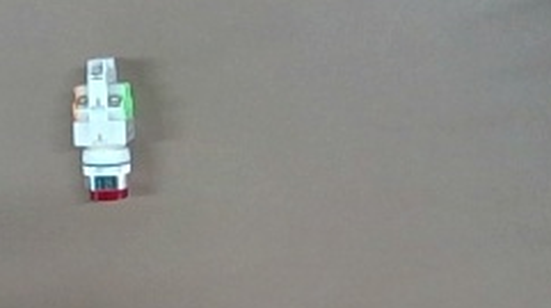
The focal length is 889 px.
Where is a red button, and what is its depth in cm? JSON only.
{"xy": [101, 133], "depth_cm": 50.4}
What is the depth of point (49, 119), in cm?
54.5
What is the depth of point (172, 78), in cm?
53.4
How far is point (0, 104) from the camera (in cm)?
54.7
